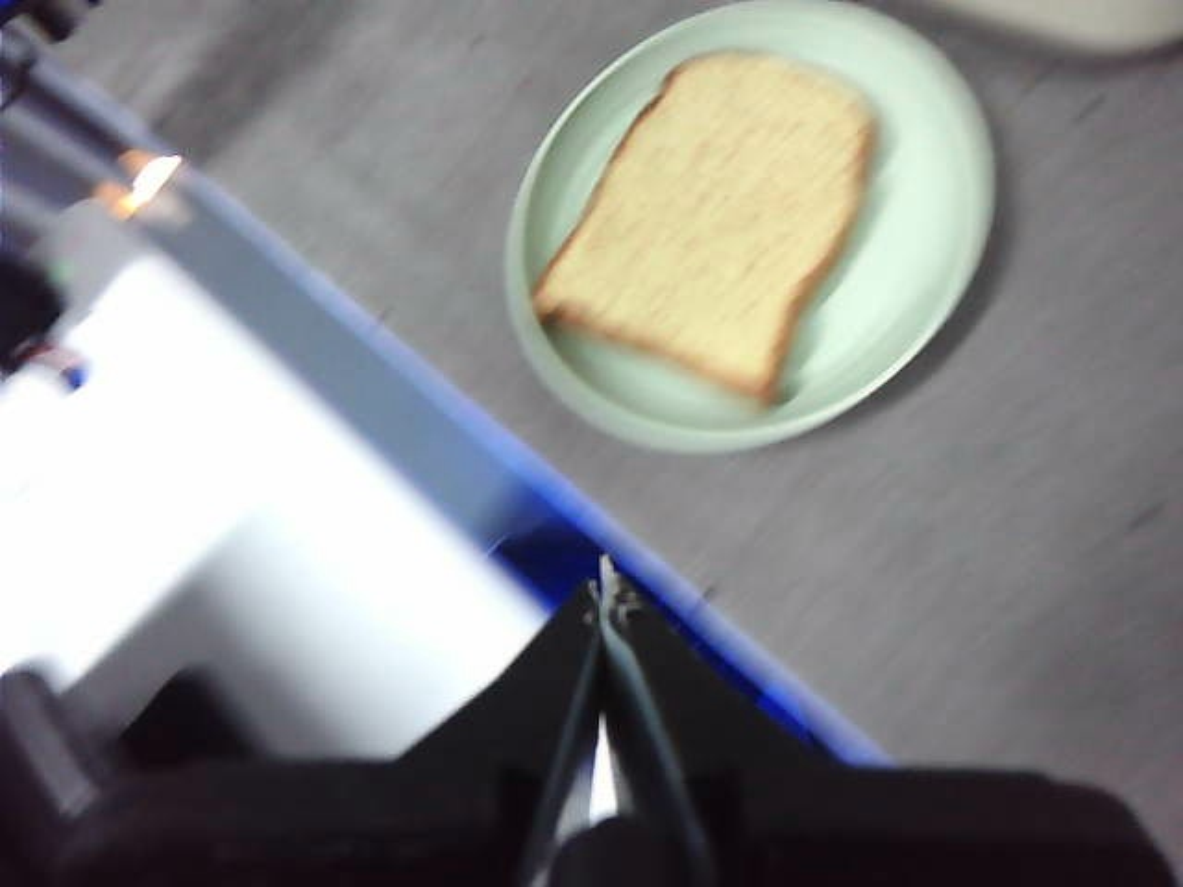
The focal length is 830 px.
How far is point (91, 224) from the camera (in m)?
0.499
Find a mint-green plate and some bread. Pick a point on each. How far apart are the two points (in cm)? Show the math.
Mint-green plate: at (906, 267), depth ≈ 34.3 cm
Bread: at (708, 235), depth ≈ 35.7 cm
Difference in the image plane ≈ 8.1 cm
Depth difference = 35.7 - 34.3 = 1.4 cm
Total distance = √(difference in the image plane² + depth difference²) = √(8.1² + 1.4²) = 8.2 cm
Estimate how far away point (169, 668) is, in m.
0.407
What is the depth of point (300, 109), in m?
0.477
